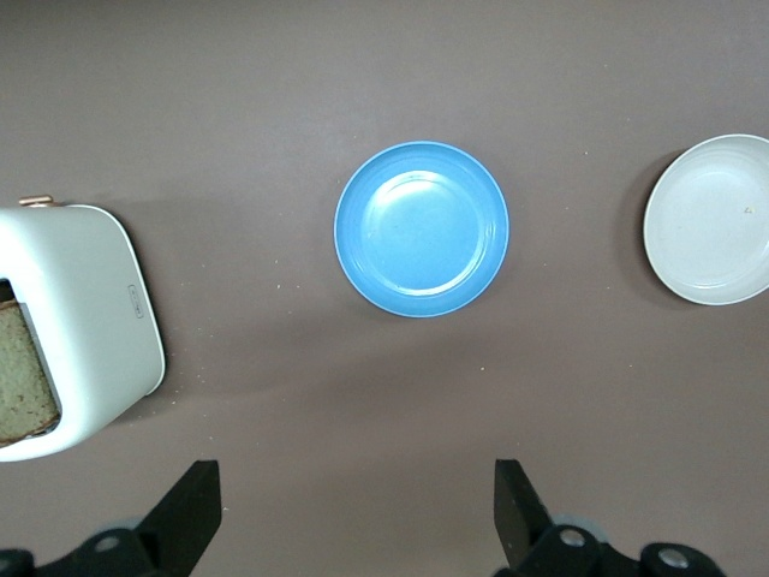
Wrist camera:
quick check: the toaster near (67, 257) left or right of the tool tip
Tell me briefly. Left!
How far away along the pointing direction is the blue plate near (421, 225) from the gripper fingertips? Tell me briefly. It's 38.7 cm.
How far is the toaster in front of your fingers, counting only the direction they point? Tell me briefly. 25.7 cm from the fingertips.
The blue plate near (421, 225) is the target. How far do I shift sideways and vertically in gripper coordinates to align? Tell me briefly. Shift 4.8 cm to the right and 10.8 cm up.
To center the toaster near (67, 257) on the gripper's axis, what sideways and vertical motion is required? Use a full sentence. Move the gripper 27.8 cm to the left and 7.2 cm up.
